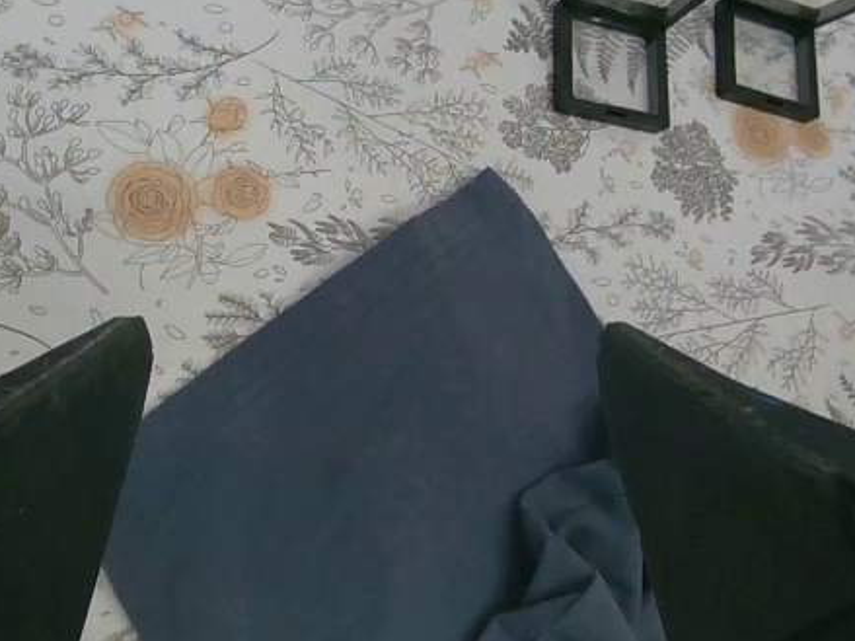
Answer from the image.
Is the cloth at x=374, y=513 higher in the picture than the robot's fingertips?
no
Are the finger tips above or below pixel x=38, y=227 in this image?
below
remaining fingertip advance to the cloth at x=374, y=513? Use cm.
4.2
